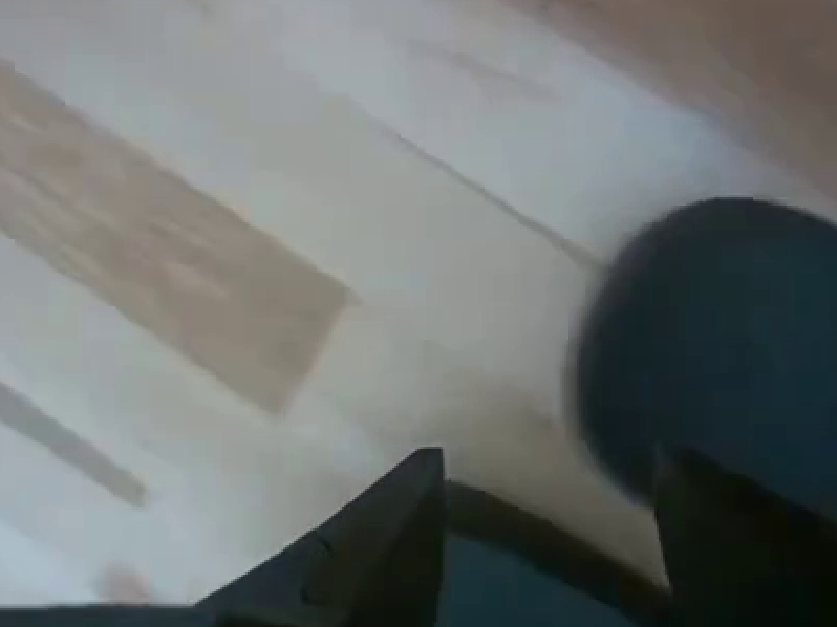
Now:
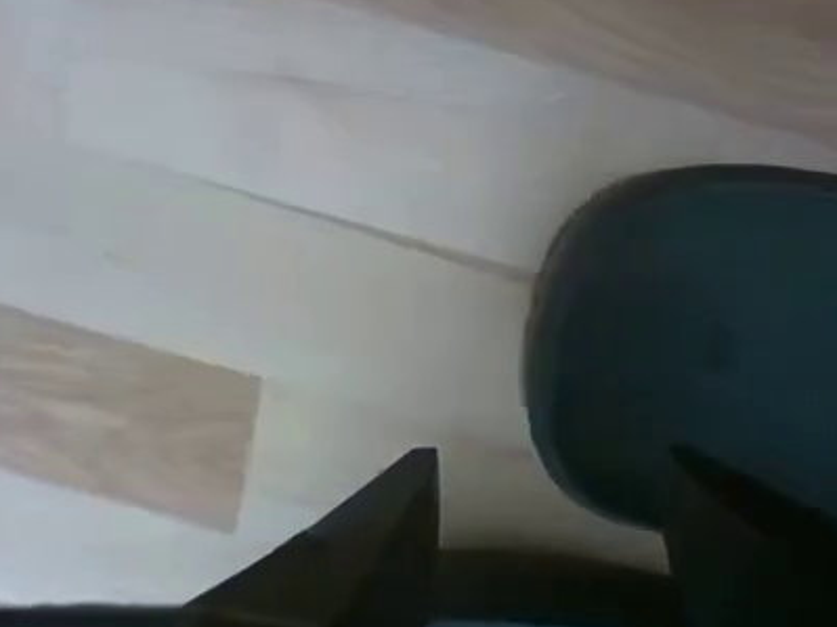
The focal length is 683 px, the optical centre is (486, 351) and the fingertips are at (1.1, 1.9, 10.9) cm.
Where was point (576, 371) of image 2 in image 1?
[620, 352]
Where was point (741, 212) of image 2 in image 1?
[793, 253]
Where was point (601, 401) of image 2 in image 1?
[634, 385]
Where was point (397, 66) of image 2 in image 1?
[545, 68]
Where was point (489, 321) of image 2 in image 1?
[554, 297]
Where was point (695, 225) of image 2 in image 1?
[751, 253]
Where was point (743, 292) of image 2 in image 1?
[780, 323]
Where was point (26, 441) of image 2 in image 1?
[140, 288]
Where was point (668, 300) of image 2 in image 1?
[714, 313]
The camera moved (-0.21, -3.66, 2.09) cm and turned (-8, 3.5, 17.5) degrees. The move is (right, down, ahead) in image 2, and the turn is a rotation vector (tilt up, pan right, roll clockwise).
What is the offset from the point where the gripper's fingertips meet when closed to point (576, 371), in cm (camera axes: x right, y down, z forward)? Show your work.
Same point in image 1: (620, 352)
Lens distortion: small
Without the rotation = (620, 352) rotated by (8, -3.5, -17.5) degrees = (559, 224)
Disparity in y = 224 - 371 = -147 px
Pixels from centre = 224 - 351 = -127 px
Depth = (focal length * move down - pixels from centre * move ahead) / disparity = (683 * (-3.66) - (-127) * 2.09) / (-147) = (-2499.78 - (-265.43)) / (-147) = -2234.35 / (-147) = 15.2 cm
Right of the camera = (x - centre x) * depth / focal length = (576 - 486) * 15.2 / 683 = 2.0 cm
Down from the camera = (y - centre y) * depth / focal length = (371 - 351) * 15.2 / 683 = 0.4 cm
Offset = (right, down, depth) - fingertips = (2.0, 0.4, 15.2) - (1.1, 1.9, 10.9) = (0.9, -1.5, 4.3) cm
Between the fingers? no
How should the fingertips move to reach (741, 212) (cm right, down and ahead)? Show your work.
Same point in image 1: (793, 253)
Lens distortion: small
Without the rotation = (793, 253) rotated by (8, -3.5, -17.5) degrees = (697, 74)
Disparity in y = 74 - 212 = -138 px
Pixels from centre = 74 - 351 = -277 px
Depth = (focal length * move down - pixels from centre * move ahead) / disparity = (683 * (-3.66) - (-277) * 2.09) / (-138) = (-2499.78 - (-578.93)) / (-138) = -1920.85 / (-138) = 13.9 cm
Right of the camera = (x - centre x) * depth / focal length = (741 - 486) * 13.9 / 683 = 5.2 cm
Down from the camera = (y - centre y) * depth / focal length = (212 - 351) * 13.9 / 683 = -2.8 cm
Offset = (right, down, depth) - fingertips = (5.2, -2.8, 13.9) - (1.1, 1.9, 10.9) = (4.1, -4.7, 3.0) cm
Between the fingers? no
